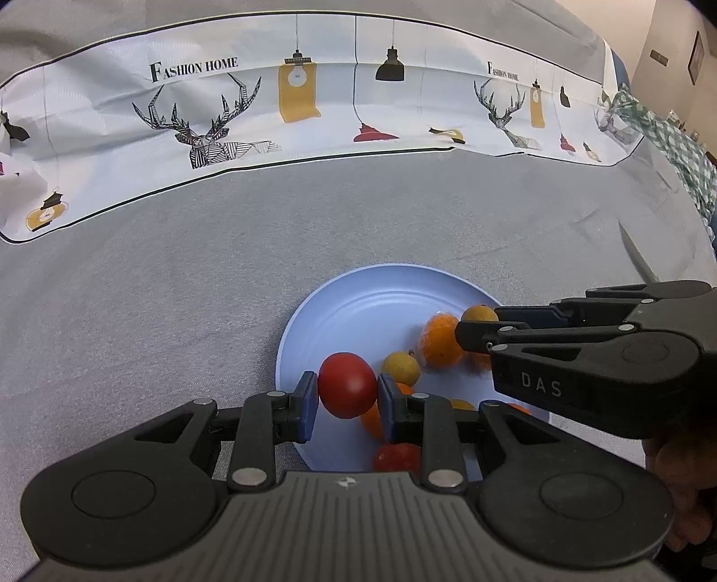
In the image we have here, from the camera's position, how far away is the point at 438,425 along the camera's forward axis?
0.083 meters

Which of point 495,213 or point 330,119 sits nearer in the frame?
point 495,213

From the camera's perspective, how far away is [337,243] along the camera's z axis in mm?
315

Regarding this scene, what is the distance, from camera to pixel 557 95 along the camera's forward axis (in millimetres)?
672

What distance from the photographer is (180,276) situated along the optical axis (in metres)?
0.261

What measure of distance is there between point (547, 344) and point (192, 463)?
126 mm

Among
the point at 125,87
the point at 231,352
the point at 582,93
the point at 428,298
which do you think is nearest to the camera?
the point at 231,352

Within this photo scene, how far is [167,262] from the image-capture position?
26.7 centimetres

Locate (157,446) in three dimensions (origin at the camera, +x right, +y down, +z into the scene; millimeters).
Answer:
(-46, 35, 64)

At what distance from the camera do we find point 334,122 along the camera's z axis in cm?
47.7

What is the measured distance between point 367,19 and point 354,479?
597mm

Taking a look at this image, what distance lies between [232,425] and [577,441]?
97mm

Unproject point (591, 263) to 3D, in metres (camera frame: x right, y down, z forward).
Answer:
(0.334, -0.049, 0.371)

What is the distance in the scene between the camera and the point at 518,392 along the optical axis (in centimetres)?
11.7

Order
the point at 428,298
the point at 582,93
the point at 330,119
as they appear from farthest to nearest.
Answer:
the point at 582,93, the point at 330,119, the point at 428,298

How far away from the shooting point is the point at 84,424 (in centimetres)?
16.4

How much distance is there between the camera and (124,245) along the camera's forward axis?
0.269 m

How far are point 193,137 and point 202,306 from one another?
0.305 m

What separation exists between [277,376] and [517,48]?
84.2cm

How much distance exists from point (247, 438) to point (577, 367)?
3.98 inches

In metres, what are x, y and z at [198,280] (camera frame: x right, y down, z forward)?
(-0.128, -0.016, 0.262)

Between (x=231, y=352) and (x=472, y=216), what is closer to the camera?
(x=231, y=352)

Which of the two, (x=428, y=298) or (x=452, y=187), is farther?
(x=452, y=187)
